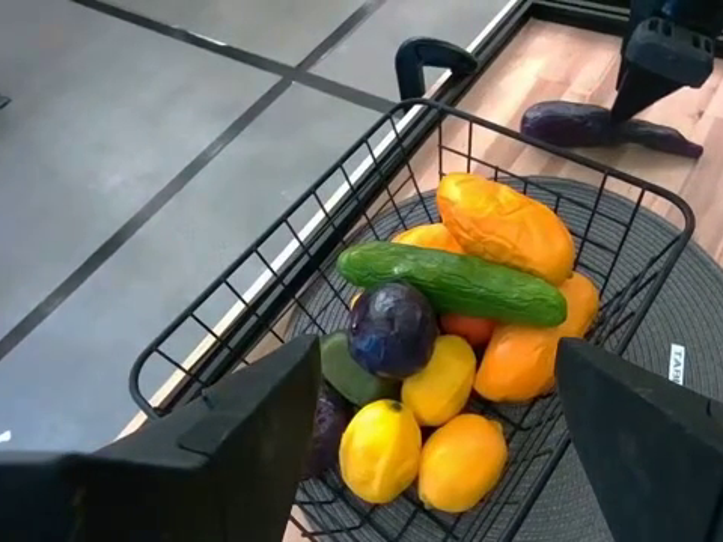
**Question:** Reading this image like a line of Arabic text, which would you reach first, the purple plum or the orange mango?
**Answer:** the orange mango

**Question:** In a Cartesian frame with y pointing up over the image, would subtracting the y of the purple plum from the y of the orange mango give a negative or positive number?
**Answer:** positive

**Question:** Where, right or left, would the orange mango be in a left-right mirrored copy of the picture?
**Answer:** left

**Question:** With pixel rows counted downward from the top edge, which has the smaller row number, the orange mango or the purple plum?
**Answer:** the orange mango

